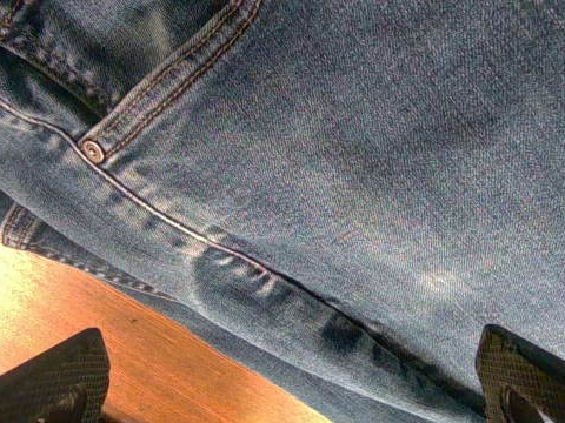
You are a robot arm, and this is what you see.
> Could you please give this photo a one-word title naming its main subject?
Jeans
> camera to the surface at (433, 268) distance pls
15 centimeters
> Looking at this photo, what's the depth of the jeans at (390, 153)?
12 centimeters
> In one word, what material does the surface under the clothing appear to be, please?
Wood
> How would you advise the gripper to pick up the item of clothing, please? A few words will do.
Pinch a raised fabric fold
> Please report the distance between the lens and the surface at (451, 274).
15 centimeters
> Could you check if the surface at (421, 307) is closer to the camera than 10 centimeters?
no
